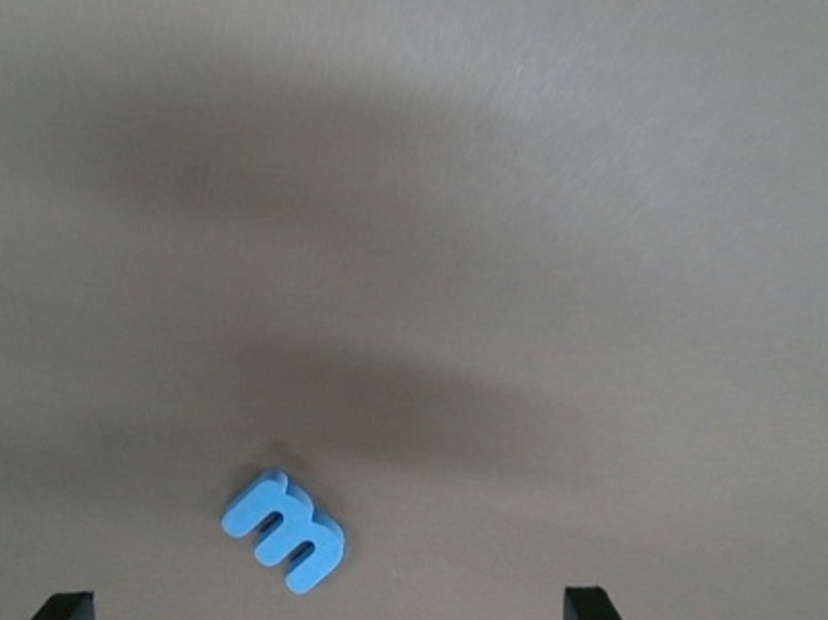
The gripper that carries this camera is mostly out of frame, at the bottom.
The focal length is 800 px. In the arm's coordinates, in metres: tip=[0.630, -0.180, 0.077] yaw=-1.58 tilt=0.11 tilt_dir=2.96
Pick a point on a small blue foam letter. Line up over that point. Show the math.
Small blue foam letter: at (276, 506)
Going straight down, the gripper lands at: (349, 450)
Offset right in the picture ≈ -0.022 m
Offset up in the picture ≈ -0.015 m
Picture right, in the arm's axes = (cos(yaw), sin(yaw)) = (cos(-1.58), sin(-1.58)) = (-0.009, -1.000)
Picture up, in the arm's axes = (-sin(yaw), cos(yaw)) = (1.000, -0.009)
Move = offset right × picture right + offset up × picture up = -0.022 × (-0.009, -1.000) + (-0.015) × (1.000, -0.009) = (-0.015, 0.022) m
New position = tip + move = (0.630, -0.180) + (-0.015, 0.022) = (0.615, -0.158) m
Distance to move = √((-0.015)² + 0.022²) = 0.027 m
Lined up before moving (within 0.02 m)? 0.027 ≥ 0.02, so no
